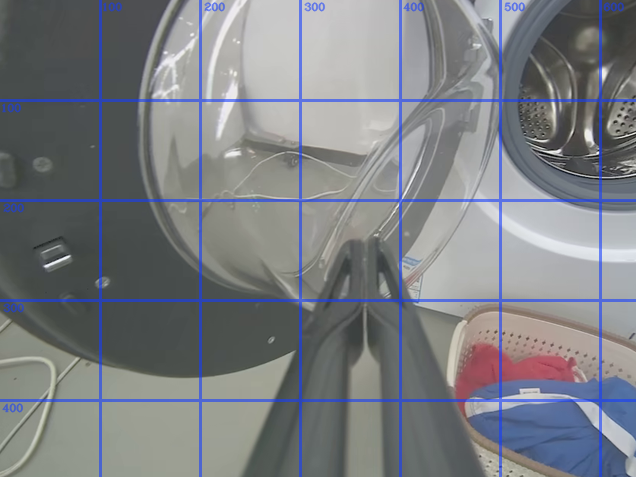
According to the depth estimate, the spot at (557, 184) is 48.8 centimeters from the camera.
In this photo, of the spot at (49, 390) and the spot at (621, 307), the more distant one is the spot at (49, 390).
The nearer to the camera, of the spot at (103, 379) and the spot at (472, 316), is the spot at (472, 316).
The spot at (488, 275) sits 60.8 centimeters from the camera.
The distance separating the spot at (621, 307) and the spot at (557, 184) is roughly 24.4 centimeters.
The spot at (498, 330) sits 57.5 centimeters from the camera.
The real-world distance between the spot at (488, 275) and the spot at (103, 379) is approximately 69.5 centimeters.
